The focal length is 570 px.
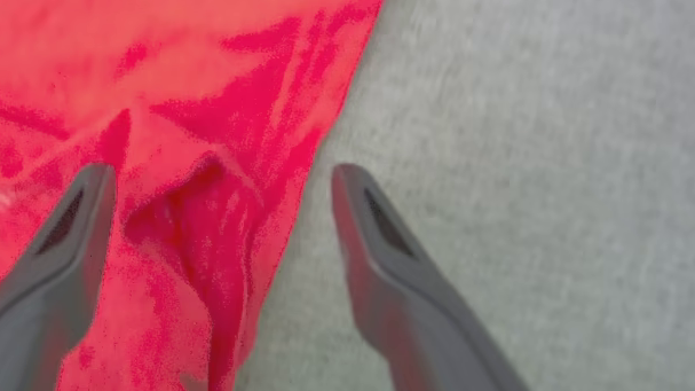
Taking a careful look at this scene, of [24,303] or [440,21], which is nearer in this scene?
[24,303]

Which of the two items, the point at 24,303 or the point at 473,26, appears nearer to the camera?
the point at 24,303

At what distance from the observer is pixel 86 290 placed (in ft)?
0.269

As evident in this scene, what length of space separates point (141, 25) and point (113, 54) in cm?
1.1

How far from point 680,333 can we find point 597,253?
0.029 metres

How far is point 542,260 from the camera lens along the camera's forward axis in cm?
16.0

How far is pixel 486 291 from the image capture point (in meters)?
0.158

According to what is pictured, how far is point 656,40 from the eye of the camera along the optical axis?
170 mm

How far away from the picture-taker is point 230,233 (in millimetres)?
144

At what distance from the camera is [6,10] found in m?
0.137

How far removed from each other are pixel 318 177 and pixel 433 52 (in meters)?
0.046

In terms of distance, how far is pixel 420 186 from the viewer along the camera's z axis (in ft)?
0.512

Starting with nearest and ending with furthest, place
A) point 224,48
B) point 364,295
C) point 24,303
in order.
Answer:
1. point 24,303
2. point 364,295
3. point 224,48

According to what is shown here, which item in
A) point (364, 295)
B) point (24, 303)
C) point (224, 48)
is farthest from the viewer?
point (224, 48)

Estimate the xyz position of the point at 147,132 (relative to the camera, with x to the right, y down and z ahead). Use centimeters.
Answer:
(-5.1, -1.6, 13.8)

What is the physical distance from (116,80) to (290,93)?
0.155 ft

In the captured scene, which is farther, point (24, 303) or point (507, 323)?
point (507, 323)

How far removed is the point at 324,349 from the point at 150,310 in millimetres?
46

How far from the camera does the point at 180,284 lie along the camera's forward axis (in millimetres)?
141

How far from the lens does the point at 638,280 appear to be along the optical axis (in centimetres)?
16.5

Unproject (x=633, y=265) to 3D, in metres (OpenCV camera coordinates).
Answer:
(0.072, 0.017, 0.165)

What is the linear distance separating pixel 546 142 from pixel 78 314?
0.127 m

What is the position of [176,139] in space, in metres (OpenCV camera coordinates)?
(-0.043, -0.014, 0.138)
